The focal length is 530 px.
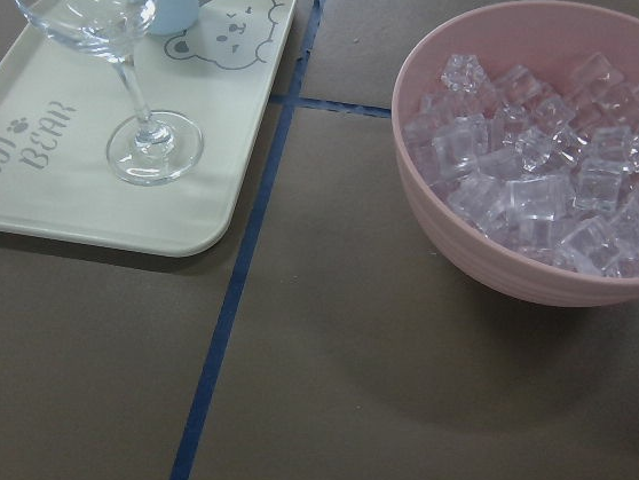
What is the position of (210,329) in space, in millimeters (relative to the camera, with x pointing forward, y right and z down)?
(327, -67, 55)

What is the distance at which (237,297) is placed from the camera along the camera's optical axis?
0.338 meters

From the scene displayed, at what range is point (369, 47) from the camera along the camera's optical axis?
18.11 inches

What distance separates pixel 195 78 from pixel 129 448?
28.8cm

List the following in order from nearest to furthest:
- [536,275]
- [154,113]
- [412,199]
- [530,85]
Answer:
1. [536,275]
2. [412,199]
3. [530,85]
4. [154,113]

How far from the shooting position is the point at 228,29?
472 millimetres

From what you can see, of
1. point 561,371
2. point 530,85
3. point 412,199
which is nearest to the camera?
point 412,199

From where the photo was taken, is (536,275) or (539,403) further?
(539,403)

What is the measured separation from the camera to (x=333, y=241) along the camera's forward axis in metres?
0.359

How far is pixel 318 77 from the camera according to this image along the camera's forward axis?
0.441 meters

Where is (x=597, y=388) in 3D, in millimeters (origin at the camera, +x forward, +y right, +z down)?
(304, 161, 86)

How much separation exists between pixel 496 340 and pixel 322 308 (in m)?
0.108

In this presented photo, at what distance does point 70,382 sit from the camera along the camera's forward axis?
31.1 cm

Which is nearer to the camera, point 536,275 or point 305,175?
point 536,275

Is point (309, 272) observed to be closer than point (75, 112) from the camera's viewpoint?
Yes

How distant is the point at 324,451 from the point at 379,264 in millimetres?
122

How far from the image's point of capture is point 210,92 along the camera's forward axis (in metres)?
0.432

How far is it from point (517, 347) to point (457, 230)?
0.353ft

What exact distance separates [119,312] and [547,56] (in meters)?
0.324

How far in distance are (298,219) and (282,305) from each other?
6.5 centimetres

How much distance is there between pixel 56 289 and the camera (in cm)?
34.2

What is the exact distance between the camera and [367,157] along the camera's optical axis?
0.396 meters

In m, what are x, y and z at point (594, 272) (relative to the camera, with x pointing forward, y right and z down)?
(0.259, 0.135, 0.016)
